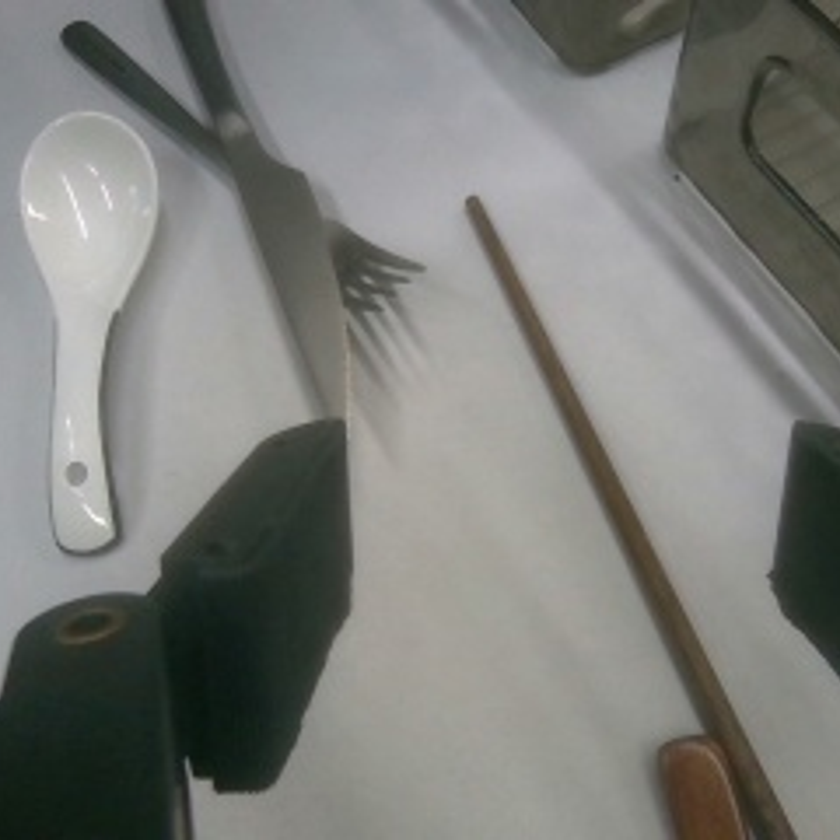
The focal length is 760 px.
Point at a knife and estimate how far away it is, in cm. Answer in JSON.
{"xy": [278, 201], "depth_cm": 23.2}
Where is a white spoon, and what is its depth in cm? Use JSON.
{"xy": [85, 190], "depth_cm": 23.0}
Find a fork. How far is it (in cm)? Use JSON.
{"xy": [369, 267], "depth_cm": 23.0}
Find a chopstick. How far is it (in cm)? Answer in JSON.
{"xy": [642, 561], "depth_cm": 19.1}
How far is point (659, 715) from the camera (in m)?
0.179
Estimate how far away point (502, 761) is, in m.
0.176
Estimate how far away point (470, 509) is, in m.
0.201
